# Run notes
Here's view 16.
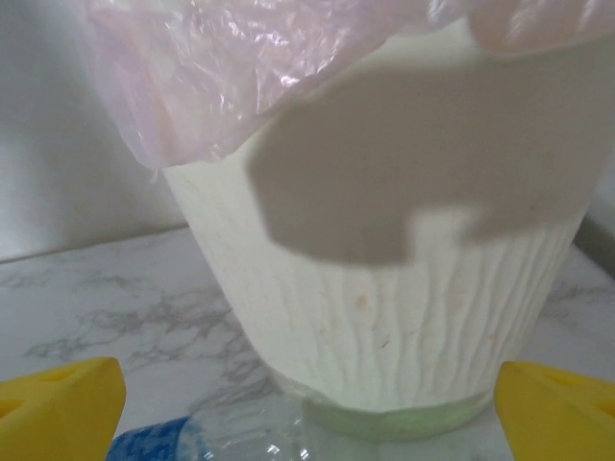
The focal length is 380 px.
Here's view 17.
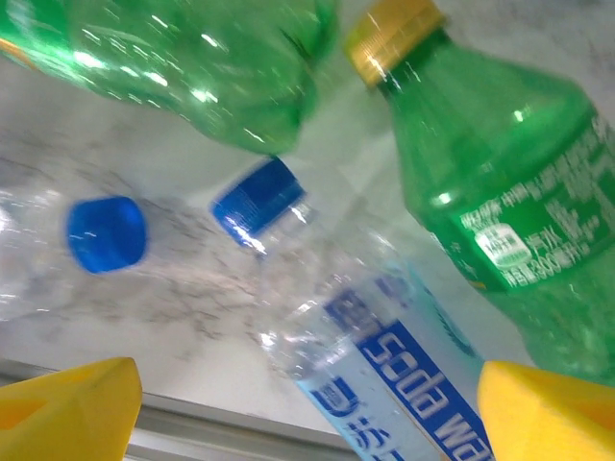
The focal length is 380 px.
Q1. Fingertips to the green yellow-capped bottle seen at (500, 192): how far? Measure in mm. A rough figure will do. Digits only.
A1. 71

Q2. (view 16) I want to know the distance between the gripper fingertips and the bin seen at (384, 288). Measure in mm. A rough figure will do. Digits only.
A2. 74

